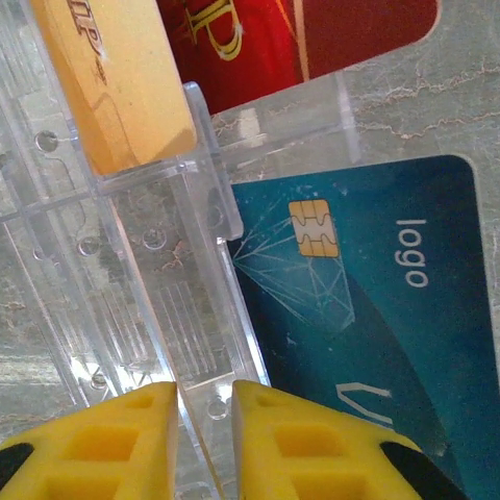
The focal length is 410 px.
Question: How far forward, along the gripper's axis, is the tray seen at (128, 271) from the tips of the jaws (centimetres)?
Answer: 7.7

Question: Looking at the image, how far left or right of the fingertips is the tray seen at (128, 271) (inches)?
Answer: left: 1.2

